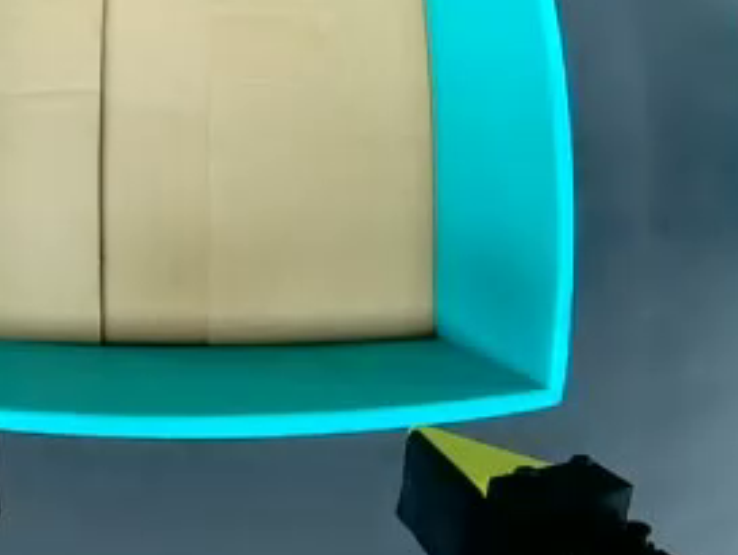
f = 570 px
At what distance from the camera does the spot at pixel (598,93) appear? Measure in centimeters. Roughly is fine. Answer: ~41 cm.
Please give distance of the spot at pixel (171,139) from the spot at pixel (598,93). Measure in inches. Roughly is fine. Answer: ~13 in.
